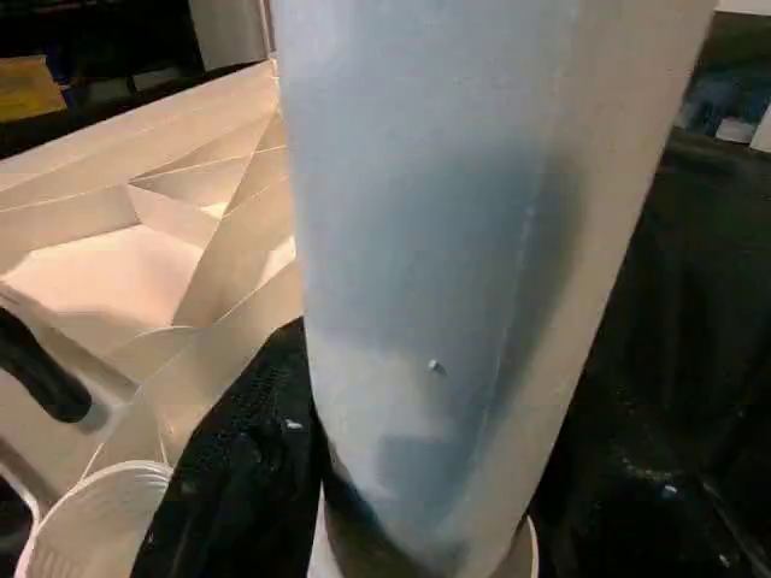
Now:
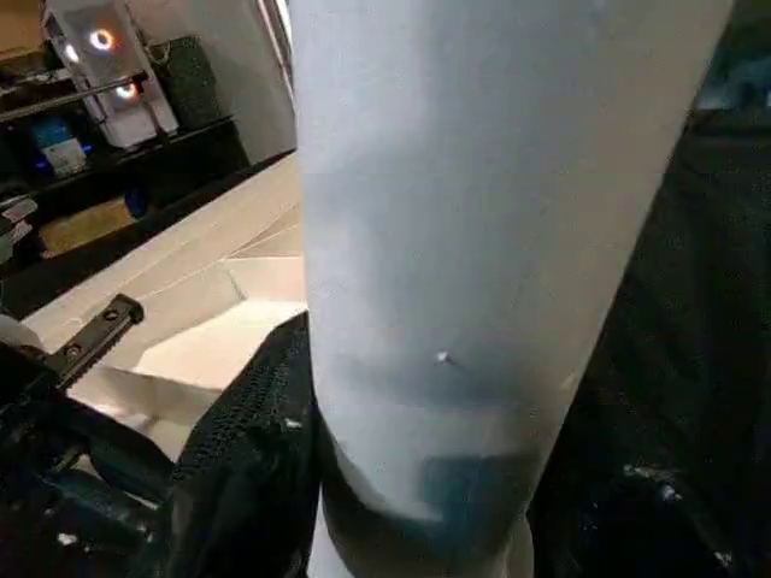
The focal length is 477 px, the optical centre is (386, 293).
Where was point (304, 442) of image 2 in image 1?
on the gripper
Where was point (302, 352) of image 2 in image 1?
on the gripper
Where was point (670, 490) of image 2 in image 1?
on the gripper
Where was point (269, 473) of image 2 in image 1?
on the gripper
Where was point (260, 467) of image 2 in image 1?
on the gripper
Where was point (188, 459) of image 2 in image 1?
on the gripper
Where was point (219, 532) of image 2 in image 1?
on the gripper
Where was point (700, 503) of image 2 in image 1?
on the gripper
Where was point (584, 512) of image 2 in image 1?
on the gripper
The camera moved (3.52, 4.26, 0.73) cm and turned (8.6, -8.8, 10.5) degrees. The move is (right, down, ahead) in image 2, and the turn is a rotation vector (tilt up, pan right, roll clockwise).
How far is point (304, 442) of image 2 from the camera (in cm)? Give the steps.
Same point in image 1: it moves with the camera, so can't triangulate
Depth ~ 6.9 cm
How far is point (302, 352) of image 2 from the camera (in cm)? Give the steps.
Same point in image 1: it moves with the camera, so can't triangulate
Depth ~ 8.1 cm
